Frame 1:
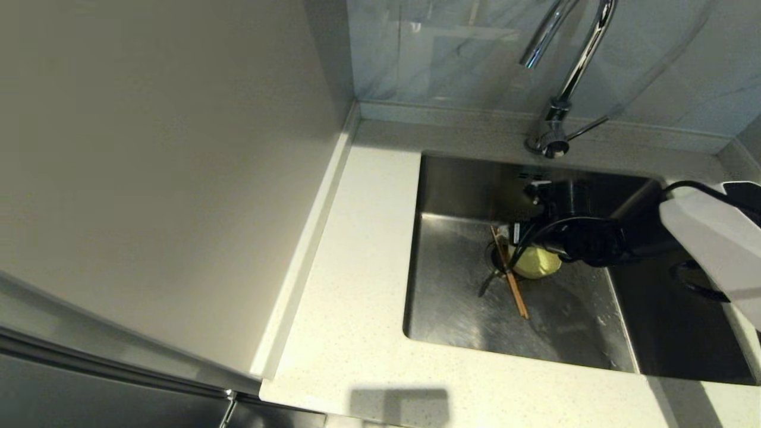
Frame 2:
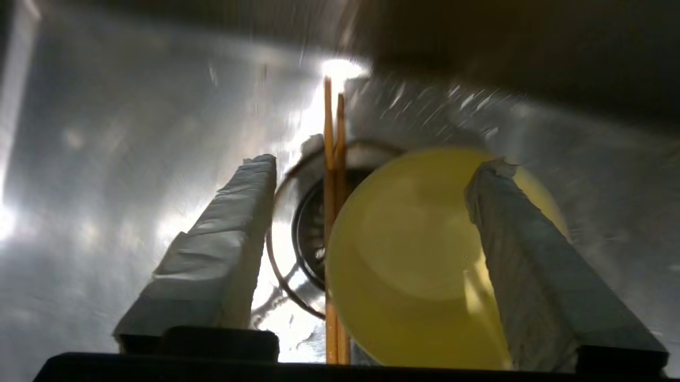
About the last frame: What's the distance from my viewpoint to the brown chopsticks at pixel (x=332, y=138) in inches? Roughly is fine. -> About 9 inches from the camera.
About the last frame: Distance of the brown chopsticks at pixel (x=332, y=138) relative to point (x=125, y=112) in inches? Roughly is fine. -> Somewhere around 5 inches.
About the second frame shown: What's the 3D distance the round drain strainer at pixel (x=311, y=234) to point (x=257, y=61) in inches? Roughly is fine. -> Roughly 5 inches.
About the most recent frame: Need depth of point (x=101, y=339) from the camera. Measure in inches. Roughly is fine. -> About 9 inches.
